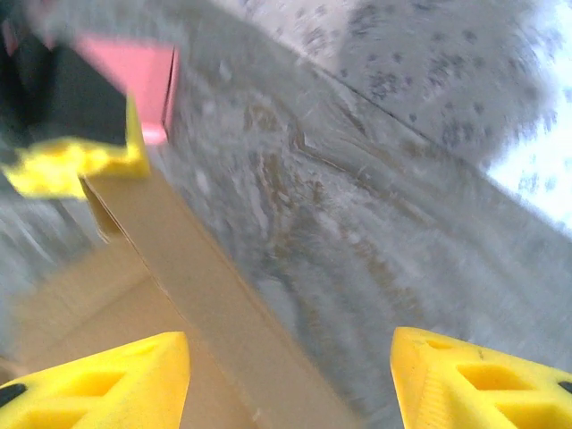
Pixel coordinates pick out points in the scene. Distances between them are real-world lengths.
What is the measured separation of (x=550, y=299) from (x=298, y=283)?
30.1cm

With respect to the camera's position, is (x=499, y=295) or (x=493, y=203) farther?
(x=493, y=203)

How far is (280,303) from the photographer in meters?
0.364

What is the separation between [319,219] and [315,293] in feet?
0.287

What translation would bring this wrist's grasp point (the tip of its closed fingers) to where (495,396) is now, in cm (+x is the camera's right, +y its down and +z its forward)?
(3.5, -0.4, -3.4)

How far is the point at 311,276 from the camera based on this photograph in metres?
0.380

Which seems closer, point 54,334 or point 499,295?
point 54,334

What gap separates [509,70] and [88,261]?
481mm

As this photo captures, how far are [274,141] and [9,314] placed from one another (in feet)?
1.089

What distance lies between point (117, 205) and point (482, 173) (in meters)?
0.466

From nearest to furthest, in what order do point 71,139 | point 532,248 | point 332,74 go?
point 71,139 < point 532,248 < point 332,74

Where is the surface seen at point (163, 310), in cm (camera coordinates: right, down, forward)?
(-12.2, 9.4, 34.2)

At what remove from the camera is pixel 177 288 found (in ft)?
0.536

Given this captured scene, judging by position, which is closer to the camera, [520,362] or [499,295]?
[520,362]

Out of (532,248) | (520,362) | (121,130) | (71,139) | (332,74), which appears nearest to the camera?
(520,362)

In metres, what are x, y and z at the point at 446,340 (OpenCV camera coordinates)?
(0.037, 0.030, 0.082)

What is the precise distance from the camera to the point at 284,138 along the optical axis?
451 mm

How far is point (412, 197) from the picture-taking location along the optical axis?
441 millimetres

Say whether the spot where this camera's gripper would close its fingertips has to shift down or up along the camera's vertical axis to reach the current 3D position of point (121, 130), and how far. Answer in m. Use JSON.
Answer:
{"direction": "up", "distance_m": 0.073}

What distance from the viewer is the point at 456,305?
38.9 centimetres

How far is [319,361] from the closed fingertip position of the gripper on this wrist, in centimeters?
27.7

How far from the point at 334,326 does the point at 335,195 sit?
0.155 metres

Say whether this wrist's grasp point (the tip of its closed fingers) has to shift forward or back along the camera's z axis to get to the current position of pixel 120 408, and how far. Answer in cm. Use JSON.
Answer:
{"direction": "back", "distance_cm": 3.4}

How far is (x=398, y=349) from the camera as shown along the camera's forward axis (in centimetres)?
8.9

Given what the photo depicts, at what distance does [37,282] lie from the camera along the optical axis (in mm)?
339

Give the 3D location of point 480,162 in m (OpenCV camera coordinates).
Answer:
(0.258, -0.070, 0.463)

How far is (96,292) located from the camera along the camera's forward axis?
343 mm
